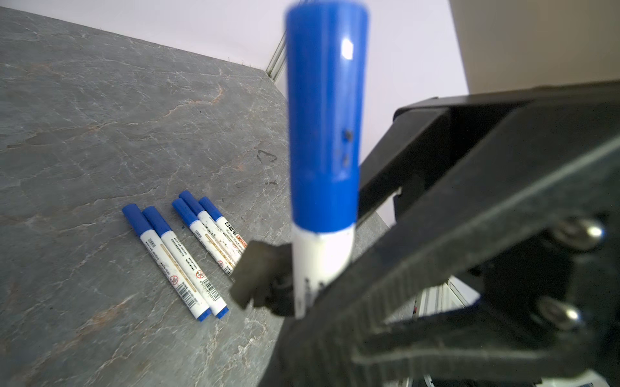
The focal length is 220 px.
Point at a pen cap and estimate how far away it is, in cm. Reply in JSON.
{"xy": [192, 203], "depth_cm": 27.3}
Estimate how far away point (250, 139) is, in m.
0.435
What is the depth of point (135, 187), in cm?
25.4
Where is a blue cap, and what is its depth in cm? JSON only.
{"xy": [132, 213], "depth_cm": 22.7}
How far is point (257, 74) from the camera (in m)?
0.620
